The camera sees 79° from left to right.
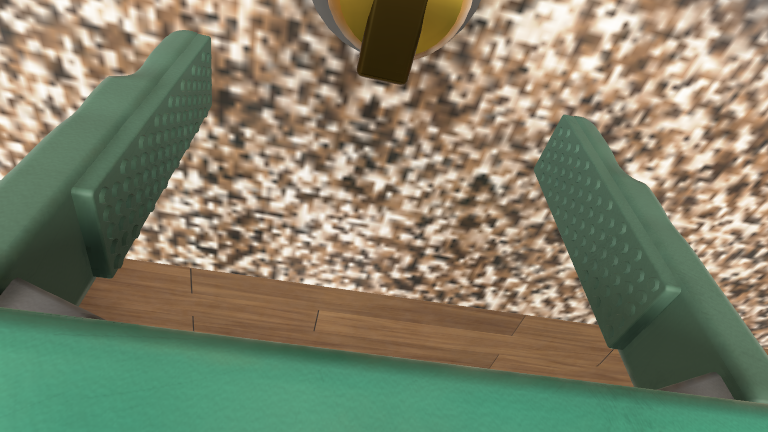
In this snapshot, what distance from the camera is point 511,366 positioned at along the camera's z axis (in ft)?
6.42

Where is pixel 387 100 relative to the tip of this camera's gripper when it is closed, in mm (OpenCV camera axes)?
(0, -15, 48)

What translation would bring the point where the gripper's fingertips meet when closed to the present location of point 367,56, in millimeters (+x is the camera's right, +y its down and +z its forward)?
(-6, -14, -7)

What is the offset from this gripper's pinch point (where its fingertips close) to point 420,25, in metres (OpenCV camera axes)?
(0.009, -0.021, -0.012)

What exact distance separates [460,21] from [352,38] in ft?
0.10

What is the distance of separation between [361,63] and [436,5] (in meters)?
0.03

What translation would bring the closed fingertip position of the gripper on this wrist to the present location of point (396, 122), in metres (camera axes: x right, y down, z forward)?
(0.004, -0.007, 0.054)

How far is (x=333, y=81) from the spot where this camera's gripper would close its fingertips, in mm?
52

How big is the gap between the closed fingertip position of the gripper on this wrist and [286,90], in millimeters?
62

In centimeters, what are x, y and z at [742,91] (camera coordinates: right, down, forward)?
(14.6, -5.1, 19.0)

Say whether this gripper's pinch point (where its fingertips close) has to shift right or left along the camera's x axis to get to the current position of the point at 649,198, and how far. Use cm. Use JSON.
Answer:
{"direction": "right", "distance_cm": 6.4}

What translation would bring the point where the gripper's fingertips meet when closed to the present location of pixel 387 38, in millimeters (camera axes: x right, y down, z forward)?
(-1, -18, -10)

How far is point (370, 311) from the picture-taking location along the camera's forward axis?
170.6 cm

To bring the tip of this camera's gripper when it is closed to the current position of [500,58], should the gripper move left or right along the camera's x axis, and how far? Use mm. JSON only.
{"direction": "right", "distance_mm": 43}

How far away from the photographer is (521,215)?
0.23 m

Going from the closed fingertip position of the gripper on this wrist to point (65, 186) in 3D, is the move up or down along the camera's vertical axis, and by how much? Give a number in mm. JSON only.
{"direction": "down", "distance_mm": 28}

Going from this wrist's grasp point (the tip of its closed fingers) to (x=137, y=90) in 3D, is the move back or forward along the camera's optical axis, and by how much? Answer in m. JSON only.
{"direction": "back", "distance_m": 0.044}

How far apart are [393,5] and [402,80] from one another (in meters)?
0.02

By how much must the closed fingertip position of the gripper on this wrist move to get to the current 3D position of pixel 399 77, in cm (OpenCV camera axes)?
(0.3, -0.9, -0.3)

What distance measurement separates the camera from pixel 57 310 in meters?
0.06
